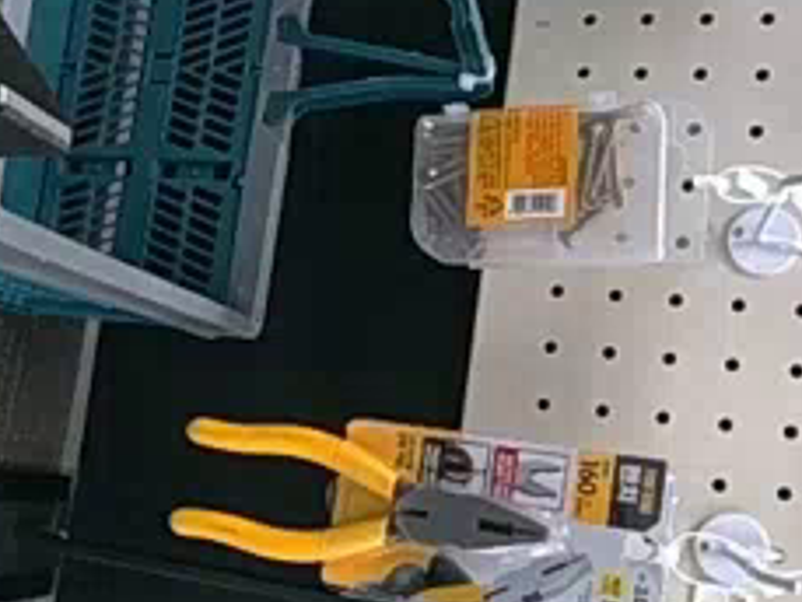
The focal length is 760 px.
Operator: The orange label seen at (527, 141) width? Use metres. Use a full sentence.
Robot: The width across the orange label seen at (527, 141) works out to 0.053 m.
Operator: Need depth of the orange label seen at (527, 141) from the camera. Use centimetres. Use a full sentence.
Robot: Relative to the camera, the orange label seen at (527, 141) sits at a depth of 36.9 cm.
